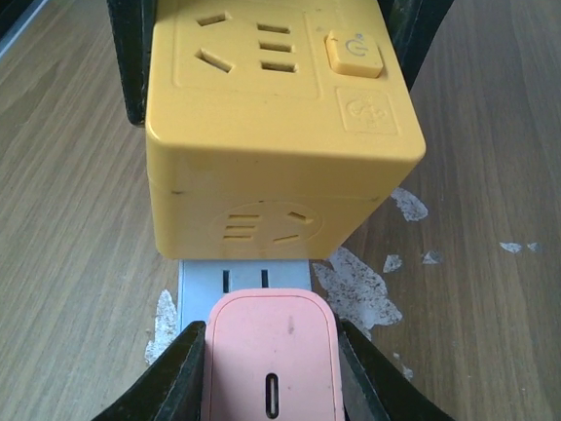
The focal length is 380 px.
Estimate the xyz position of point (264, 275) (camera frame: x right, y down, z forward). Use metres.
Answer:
(-0.006, 0.022, 0.129)

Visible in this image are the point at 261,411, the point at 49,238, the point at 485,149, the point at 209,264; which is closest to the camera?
the point at 261,411

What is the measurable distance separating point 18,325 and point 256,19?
161 millimetres

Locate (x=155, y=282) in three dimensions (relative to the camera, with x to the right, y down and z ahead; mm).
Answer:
(-57, 33, 172)

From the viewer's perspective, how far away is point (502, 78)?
9.57 inches

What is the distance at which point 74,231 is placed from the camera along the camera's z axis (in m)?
0.185

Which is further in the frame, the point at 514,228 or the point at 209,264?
the point at 514,228

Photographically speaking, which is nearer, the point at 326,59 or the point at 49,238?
the point at 326,59

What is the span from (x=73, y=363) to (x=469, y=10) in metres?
0.333

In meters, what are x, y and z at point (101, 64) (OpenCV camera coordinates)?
(-0.120, -0.098, 0.252)

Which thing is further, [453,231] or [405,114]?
[453,231]

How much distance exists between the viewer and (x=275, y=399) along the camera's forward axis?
0.075 metres

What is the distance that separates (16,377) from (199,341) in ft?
0.402

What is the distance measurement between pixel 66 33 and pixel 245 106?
10.52 inches

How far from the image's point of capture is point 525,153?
212 millimetres

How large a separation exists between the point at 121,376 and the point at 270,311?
0.344 ft

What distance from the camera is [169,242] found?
10.2 cm

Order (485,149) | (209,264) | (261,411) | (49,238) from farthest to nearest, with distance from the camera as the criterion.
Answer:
(485,149)
(49,238)
(209,264)
(261,411)

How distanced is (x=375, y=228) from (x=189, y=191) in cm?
12.5

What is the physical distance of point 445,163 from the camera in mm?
208

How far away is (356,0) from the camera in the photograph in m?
0.101

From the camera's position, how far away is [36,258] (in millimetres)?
178

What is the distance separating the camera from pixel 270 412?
0.242 ft
